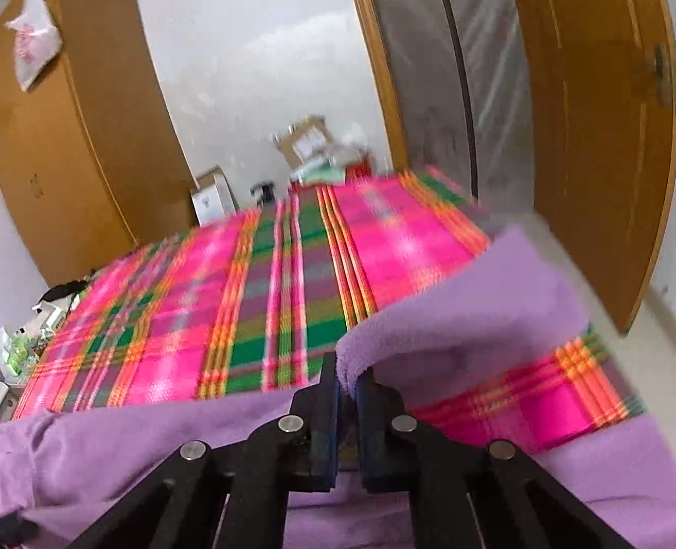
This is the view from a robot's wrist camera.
If you measured straight from point [261, 467] to point [143, 271] with a ruler, what would you get? Roughly is fine. 57 centimetres
Compare point [261, 467] with point [510, 31]: which one is closer to the camera? point [261, 467]
Tell me the distance from the camera to point [256, 107]. Roughly is fine. 122 centimetres
